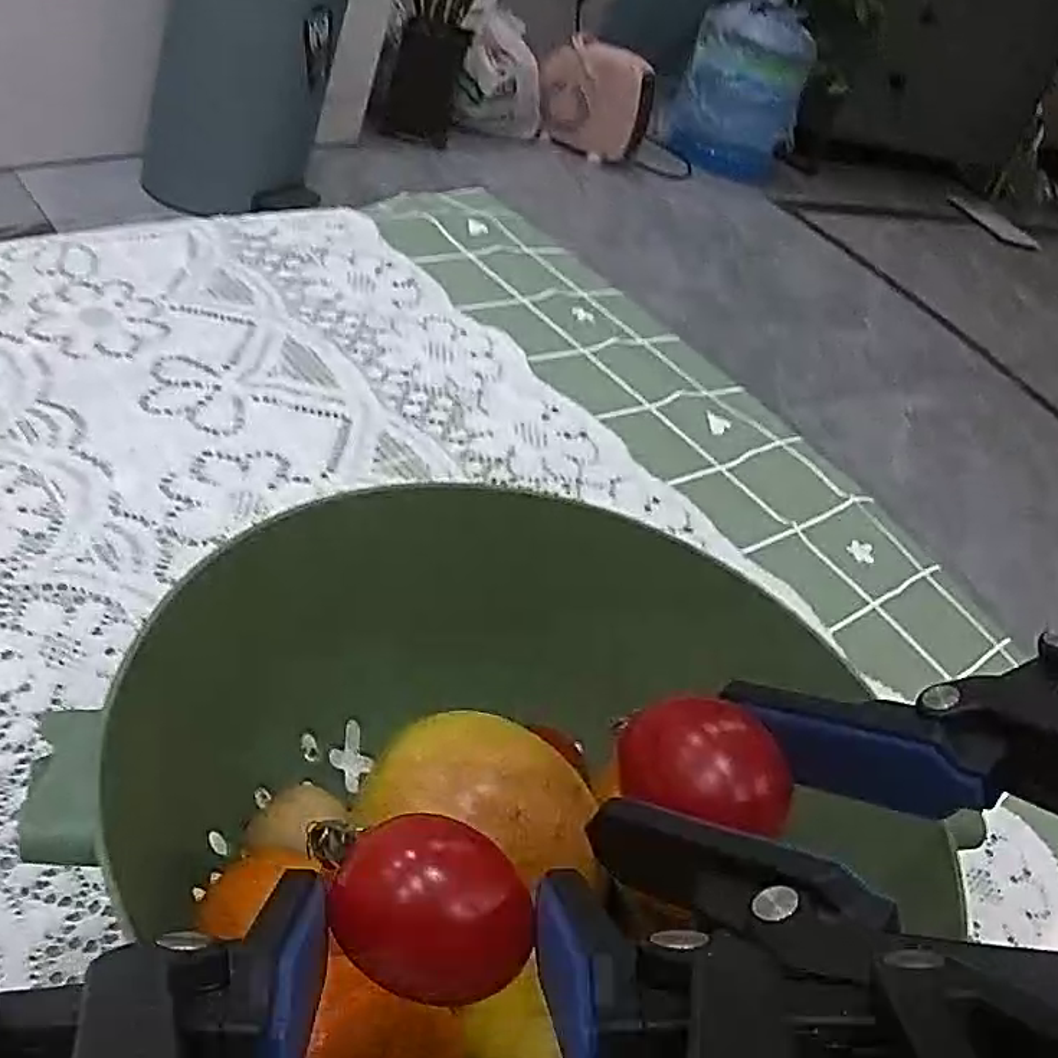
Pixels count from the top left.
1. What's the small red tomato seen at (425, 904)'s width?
2.9 centimetres
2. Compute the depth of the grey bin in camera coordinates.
119.6 centimetres
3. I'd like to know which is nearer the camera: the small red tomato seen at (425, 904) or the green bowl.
the small red tomato
